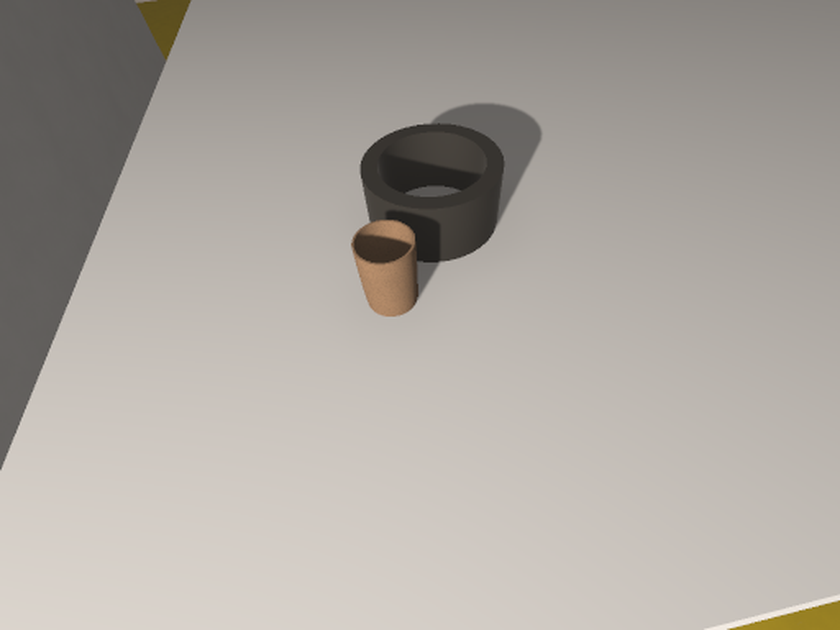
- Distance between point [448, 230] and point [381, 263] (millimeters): 66 millimeters
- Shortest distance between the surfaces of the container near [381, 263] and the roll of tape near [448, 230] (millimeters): 16 millimeters
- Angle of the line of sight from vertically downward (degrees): 36 degrees
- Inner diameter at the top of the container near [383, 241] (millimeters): 34 millimeters
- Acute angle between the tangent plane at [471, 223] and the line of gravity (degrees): 0 degrees
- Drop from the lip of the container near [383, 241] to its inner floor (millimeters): 49 millimeters
